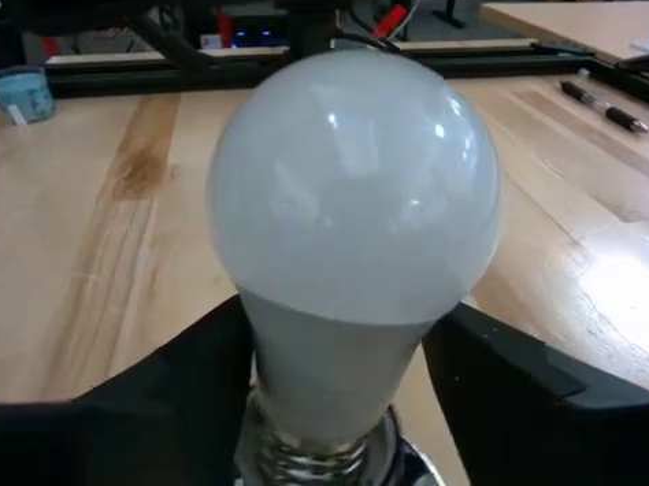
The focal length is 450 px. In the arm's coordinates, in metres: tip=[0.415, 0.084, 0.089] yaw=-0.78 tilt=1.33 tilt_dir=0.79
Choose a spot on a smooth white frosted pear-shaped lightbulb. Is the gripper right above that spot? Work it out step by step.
Smooth white frosted pear-shaped lightbulb: at (353, 173)
Going straight down, the gripper lands at: (353, 312)
Error right in the image ≈ -0.004 m
Error up in the image ≈ -0.025 m (as if seen from straight overhead; perspective puts the point's pixel above the landing spot)
Image right, in the arm's axes = (cos(yaw), sin(yaw)) = (cos(-0.78), sin(-0.78)) = (0.711, -0.703)
Image up, in the arm's axes = (-sin(yaw), cos(yaw)) = (0.703, 0.711)
Move = error right × image right + error up × image up = -0.004 × (0.711, -0.703) + (-0.025) × (0.703, 0.711) = (-0.020, -0.015) m
New position = tip + move = (0.415, 0.084) + (-0.020, -0.015) = (0.395, 0.069) m
Distance to move = √((-0.020)² + (-0.015)²) = 0.025 m
Lined up (within 0.02 m)? 0.025 ≥ 0.02, so no
